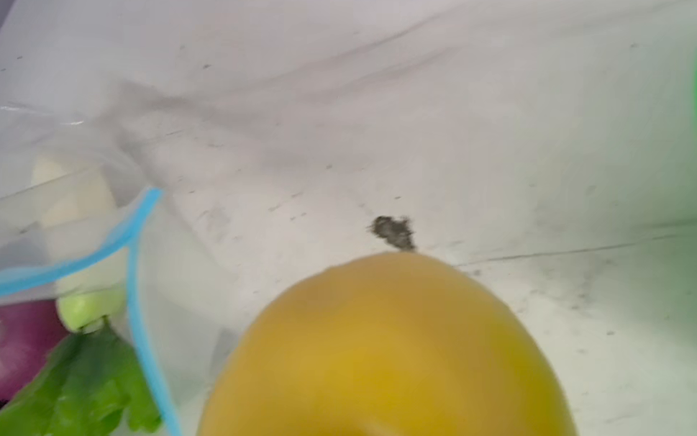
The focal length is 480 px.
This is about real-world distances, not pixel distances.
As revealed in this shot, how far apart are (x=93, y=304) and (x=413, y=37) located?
22.6 cm

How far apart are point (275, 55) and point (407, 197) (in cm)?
13.7

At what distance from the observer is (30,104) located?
46.0 centimetres

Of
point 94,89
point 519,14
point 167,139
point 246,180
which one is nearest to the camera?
point 519,14

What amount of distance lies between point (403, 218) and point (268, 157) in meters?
0.10

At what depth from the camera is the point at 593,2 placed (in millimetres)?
215

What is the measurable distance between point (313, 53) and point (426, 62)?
78 millimetres

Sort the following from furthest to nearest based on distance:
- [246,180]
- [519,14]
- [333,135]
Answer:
[246,180]
[333,135]
[519,14]

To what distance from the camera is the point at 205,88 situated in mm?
342

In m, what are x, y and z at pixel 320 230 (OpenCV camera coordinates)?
(-0.014, 0.006, 0.263)

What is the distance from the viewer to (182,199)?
325 millimetres

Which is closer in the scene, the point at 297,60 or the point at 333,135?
the point at 333,135

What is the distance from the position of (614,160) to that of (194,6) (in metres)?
0.32

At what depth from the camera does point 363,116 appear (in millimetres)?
267

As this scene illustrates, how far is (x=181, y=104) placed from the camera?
0.35 meters

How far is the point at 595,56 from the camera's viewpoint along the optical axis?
0.21 meters

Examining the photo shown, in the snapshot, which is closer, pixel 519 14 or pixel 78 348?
pixel 519 14

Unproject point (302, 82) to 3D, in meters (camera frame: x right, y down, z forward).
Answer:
(-0.026, -0.077, 0.297)

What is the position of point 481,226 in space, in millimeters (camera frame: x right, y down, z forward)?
(62, 3, 217)

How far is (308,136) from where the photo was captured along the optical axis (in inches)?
11.15

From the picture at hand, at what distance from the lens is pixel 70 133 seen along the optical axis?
41.5 cm

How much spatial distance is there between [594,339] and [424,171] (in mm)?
105
